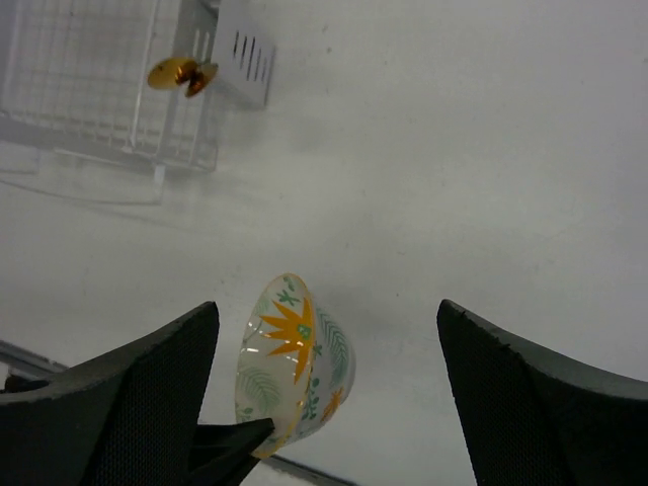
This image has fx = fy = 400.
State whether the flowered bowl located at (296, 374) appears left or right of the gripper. Left.
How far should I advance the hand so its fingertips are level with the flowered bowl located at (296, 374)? 4.2 centimeters.
